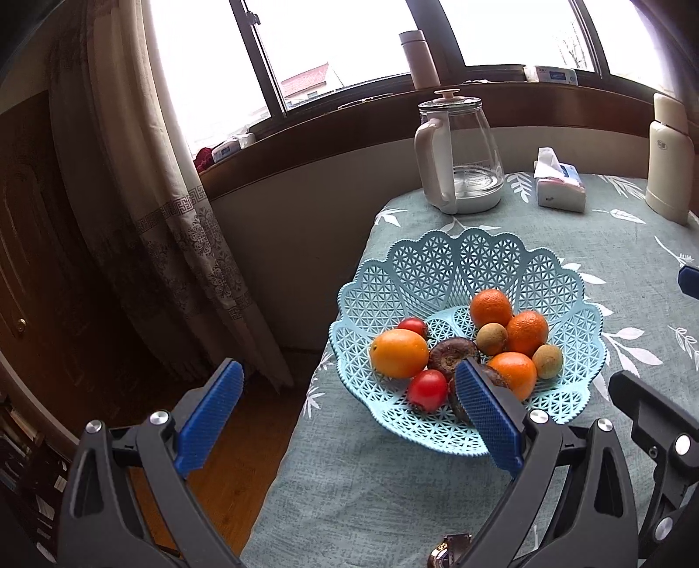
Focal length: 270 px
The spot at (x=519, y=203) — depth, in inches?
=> Roughly 15.0in
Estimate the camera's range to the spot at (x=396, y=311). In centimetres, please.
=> Roughly 24.7cm
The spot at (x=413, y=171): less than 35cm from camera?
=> No
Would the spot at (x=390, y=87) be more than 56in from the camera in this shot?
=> No
